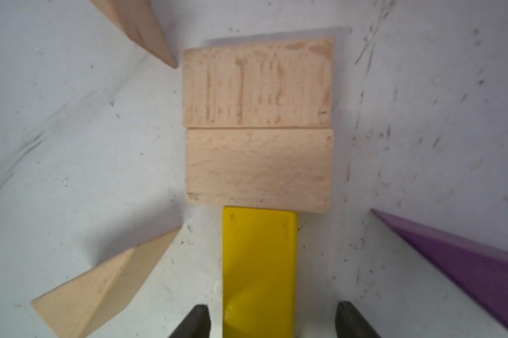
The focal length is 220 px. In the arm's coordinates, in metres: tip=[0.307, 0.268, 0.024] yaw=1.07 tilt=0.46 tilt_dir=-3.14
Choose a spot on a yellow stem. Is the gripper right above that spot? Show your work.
Yellow stem: at (258, 257)
Spot straight below the gripper: (271, 317)
Error right in the picture ≈ -0.005 m
Error up in the picture ≈ 0.024 m
Picture right, in the arm's axes = (cos(yaw), sin(yaw)) = (cos(1.07), sin(1.07)) = (0.480, 0.877)
Picture up, in the arm's axes = (-sin(yaw), cos(yaw)) = (-0.877, 0.480)
Move = error right × picture right + error up × picture up = -0.005 × (0.480, 0.877) + 0.024 × (-0.877, 0.480) = (-0.023, 0.007) m
Goal = tip + move = (0.307, 0.268) + (-0.023, 0.007) = (0.284, 0.275) m
Length of the move = √((-0.023)² + 0.007²) = 0.024 m
Lined up (within 0.02 m)? 0.024 ≥ 0.02, so no
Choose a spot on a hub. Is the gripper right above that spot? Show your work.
Hub: at (258, 134)
Spot straight below the gripper: (271, 317)
Error right in the picture ≈ -0.005 m
Error up in the picture ≈ 0.071 m
Picture right, in the arm's axes = (cos(yaw), sin(yaw)) = (cos(1.07), sin(1.07)) = (0.480, 0.877)
Picture up, in the arm's axes = (-sin(yaw), cos(yaw)) = (-0.877, 0.480)
Move = error right × picture right + error up × picture up = -0.005 × (0.480, 0.877) + 0.071 × (-0.877, 0.480) = (-0.065, 0.030) m
Goal = tip + move = (0.307, 0.268) + (-0.065, 0.030) = (0.242, 0.298) m
Length of the move = √((-0.065)² + 0.030²) = 0.072 m
Lined up (within 0.02 m)? 0.072 ≥ 0.02, so no
